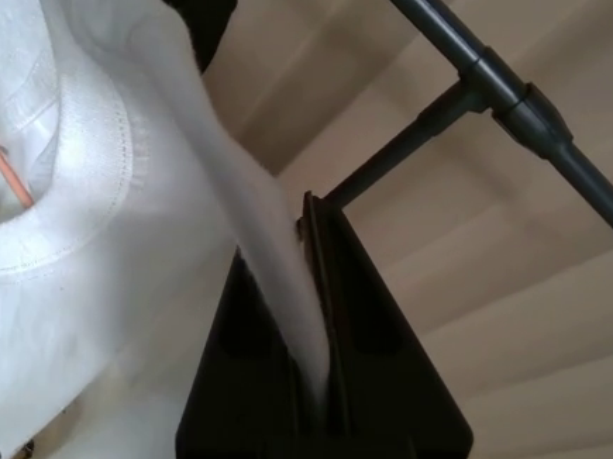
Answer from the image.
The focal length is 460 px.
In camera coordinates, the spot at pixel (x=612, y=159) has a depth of 0.573 meters.
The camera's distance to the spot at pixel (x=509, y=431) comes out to 0.912 meters.
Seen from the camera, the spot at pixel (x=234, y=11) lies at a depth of 0.625 meters.
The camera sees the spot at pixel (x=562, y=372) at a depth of 0.787 meters.
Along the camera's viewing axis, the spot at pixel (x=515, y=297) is 0.733 meters out.
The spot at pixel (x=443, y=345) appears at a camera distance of 0.840 meters.
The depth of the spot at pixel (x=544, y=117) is 0.332 meters.
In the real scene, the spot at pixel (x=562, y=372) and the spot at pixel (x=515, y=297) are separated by 0.173 meters, point to point.
